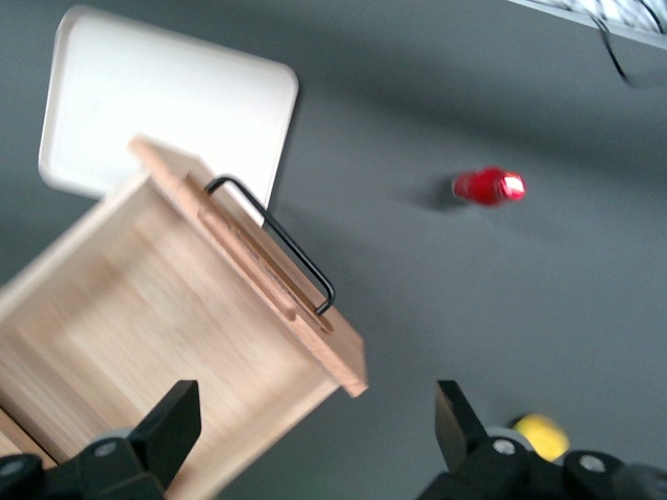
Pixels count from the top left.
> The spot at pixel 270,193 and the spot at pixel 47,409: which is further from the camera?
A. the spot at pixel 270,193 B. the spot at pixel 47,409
A
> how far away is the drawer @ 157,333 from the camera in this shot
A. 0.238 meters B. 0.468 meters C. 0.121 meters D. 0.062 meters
B
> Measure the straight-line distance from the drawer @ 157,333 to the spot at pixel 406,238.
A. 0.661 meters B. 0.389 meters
B
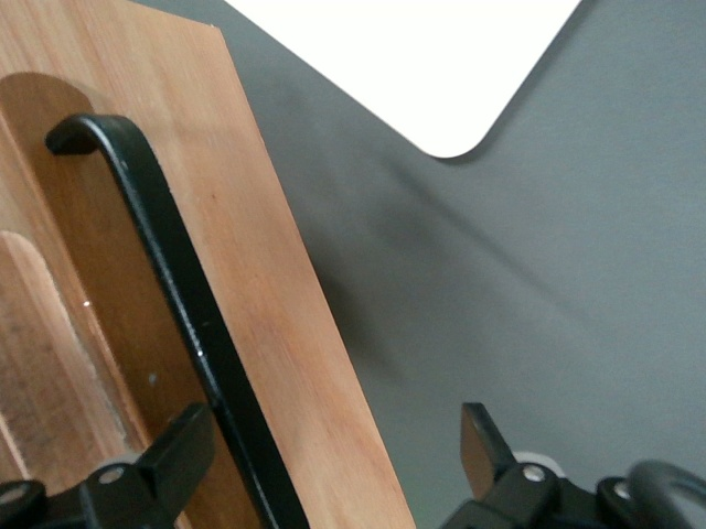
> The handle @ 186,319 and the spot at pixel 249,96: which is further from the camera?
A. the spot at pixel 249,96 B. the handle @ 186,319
A
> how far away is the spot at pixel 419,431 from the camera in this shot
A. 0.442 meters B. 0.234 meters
A
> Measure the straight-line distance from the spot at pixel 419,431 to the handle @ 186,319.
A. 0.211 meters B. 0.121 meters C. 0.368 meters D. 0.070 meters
C
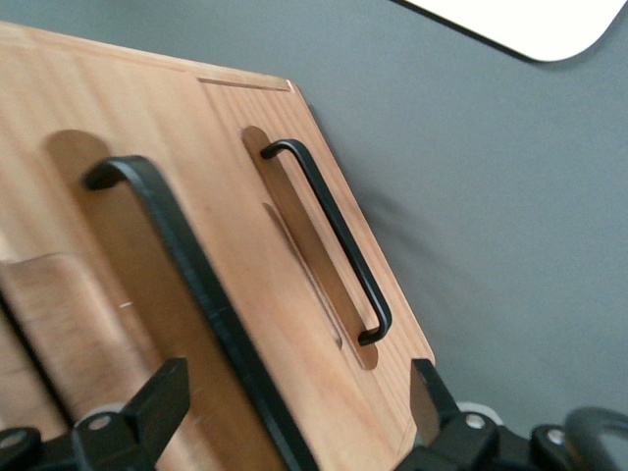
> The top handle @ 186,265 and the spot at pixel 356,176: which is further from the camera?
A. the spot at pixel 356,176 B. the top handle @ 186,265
A
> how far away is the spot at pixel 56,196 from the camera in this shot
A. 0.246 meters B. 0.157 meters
B
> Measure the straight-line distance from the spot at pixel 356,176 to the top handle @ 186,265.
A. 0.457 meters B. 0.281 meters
B
